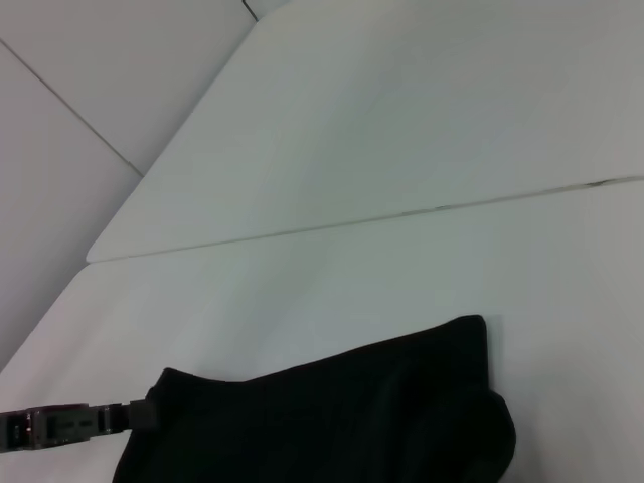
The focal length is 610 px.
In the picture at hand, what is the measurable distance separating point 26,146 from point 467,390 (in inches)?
28.23

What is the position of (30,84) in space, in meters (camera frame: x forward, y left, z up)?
(0.822, 0.396, 0.212)

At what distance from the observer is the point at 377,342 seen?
0.40m

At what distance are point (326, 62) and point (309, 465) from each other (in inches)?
22.10

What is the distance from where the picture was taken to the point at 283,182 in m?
0.63

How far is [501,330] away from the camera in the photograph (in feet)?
1.14

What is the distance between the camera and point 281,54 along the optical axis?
91.5cm

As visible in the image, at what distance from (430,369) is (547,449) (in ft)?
0.26

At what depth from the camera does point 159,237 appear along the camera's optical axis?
73.0cm

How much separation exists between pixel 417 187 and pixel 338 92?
25.6cm

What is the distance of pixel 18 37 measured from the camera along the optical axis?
0.81 metres

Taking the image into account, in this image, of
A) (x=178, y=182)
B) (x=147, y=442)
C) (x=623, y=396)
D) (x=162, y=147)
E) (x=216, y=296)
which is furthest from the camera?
(x=162, y=147)

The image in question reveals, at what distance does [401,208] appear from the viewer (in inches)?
18.91

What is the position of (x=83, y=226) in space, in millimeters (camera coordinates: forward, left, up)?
(879, 350, 23)

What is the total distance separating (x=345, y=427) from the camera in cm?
35.8

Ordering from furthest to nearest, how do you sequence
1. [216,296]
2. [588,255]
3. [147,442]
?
[216,296] > [147,442] > [588,255]

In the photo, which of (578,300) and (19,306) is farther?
(19,306)

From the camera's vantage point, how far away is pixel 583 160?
399 millimetres

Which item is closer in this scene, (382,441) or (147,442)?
(382,441)

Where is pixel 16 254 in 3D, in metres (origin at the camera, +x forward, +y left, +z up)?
(0.815, 0.412, -0.015)

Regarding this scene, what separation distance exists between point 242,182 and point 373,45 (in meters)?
0.23

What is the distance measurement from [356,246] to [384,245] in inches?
1.15
